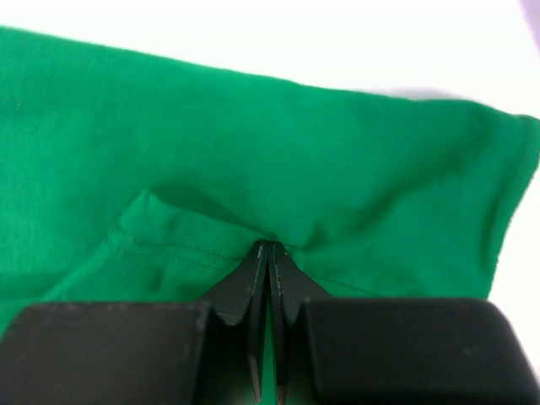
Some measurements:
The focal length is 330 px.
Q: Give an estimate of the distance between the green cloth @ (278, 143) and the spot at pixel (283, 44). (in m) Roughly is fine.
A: Approximately 0.04 metres.
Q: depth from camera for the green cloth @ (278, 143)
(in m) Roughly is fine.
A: Approximately 0.14 metres.
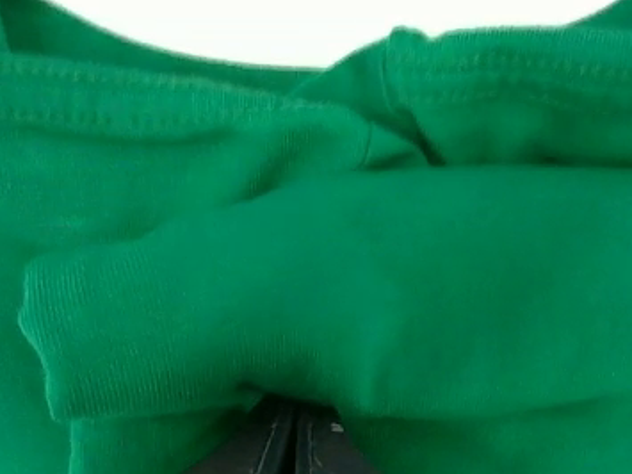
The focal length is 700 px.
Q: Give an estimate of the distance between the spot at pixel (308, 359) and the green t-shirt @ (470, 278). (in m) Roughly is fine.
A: Approximately 0.03 metres.
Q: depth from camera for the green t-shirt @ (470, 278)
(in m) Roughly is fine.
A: Approximately 0.13 metres.
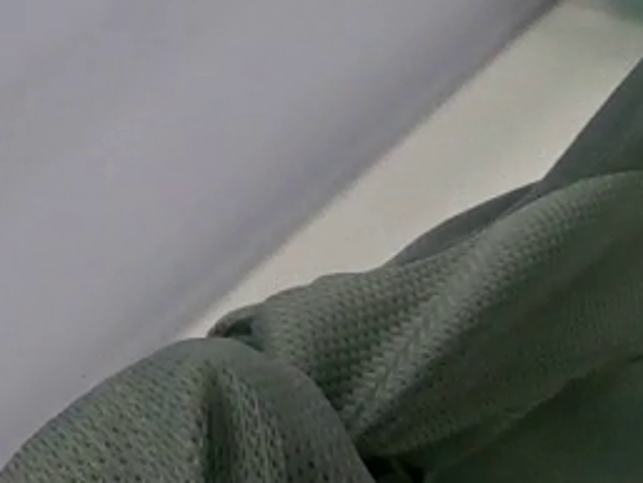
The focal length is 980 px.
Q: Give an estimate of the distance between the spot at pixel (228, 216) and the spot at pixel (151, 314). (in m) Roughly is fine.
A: Approximately 0.11 metres.
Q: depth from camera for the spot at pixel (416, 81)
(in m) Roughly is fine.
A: Approximately 0.98 metres.
